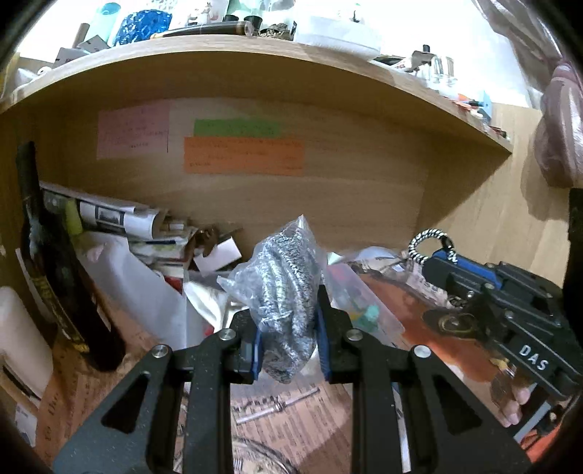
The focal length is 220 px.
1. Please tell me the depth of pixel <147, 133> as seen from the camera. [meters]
approx. 0.286 m
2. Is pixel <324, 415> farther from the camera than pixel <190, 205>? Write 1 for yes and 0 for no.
0
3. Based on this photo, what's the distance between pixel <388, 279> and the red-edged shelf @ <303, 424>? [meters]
not visible
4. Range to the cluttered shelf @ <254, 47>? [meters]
approx. 0.115 m
